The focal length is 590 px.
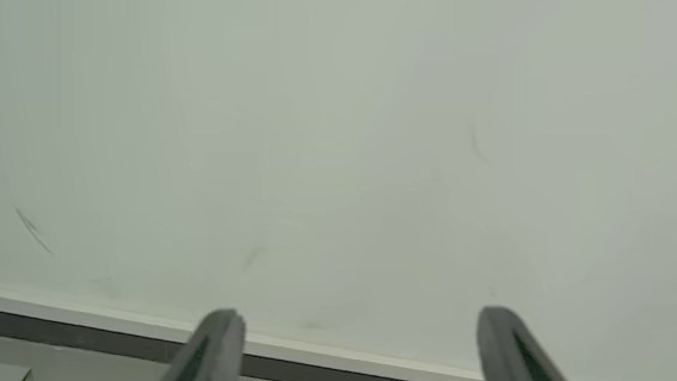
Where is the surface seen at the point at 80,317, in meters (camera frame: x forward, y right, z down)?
(0.724, -0.326, 0.159)

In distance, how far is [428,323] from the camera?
70.8 centimetres

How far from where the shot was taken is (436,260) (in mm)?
670

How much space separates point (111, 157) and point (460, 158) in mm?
373

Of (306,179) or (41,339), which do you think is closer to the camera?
(306,179)

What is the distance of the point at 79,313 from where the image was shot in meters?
0.724

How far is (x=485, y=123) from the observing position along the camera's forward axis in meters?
0.602

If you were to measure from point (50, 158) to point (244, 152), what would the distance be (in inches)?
8.51

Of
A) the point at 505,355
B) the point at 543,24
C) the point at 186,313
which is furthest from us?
the point at 186,313

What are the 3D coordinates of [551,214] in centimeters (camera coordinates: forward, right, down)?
(63.8, 23.2, 2.6)

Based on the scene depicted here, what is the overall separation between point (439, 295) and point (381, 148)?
0.198 m

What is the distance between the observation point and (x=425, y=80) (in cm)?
59.0

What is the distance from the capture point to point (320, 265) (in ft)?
2.244

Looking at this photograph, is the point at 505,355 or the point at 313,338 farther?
the point at 313,338

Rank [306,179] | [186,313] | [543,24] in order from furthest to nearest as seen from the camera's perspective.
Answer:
1. [186,313]
2. [306,179]
3. [543,24]

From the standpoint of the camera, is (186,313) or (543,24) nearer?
(543,24)

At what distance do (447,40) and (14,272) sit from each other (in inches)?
22.74

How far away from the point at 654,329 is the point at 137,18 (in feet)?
2.212

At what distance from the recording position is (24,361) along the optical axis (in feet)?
2.358

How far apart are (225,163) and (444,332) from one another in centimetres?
33.5

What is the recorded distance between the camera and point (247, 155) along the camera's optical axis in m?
0.634

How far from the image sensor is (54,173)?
659mm

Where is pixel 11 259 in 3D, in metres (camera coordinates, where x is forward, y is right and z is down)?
(0.711, -0.401, 0.084)
